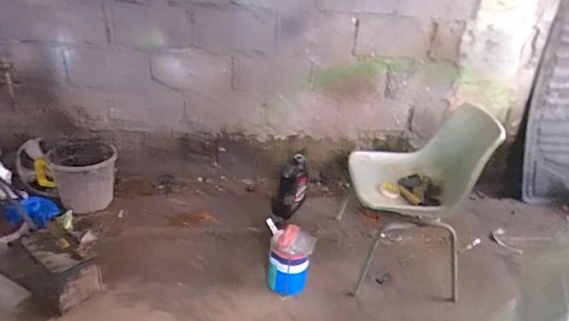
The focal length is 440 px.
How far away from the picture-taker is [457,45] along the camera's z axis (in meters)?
2.055

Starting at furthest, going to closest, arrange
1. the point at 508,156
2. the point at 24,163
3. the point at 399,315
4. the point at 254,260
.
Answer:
the point at 508,156 > the point at 24,163 > the point at 254,260 > the point at 399,315

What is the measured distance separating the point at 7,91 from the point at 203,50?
93.2cm

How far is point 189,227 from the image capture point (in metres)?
2.131

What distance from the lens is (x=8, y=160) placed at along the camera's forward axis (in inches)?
85.53

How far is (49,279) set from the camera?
1.621m

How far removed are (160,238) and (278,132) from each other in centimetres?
79.2

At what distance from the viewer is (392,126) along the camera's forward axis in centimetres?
232.2

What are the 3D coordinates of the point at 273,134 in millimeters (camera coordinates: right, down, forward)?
(-57, -137, 2320)

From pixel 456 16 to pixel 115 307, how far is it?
1.865m

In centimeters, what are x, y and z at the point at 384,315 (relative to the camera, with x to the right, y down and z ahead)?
(37.9, 58.6, 167.9)

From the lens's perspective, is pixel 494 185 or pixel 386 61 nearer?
pixel 386 61

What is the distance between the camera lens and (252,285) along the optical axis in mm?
1775

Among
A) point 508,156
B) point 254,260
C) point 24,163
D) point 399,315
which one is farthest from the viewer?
point 508,156

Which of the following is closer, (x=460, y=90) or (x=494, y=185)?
(x=460, y=90)

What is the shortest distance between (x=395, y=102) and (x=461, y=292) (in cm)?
95.1

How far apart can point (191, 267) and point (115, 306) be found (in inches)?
16.06

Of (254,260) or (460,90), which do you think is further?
(460,90)

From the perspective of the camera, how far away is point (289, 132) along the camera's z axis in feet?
7.557

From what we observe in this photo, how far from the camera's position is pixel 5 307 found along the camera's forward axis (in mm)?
1600

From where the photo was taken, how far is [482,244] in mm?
2049

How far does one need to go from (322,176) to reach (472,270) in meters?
0.923

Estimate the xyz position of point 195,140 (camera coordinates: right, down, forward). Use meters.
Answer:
(-0.478, -0.108, 2.385)
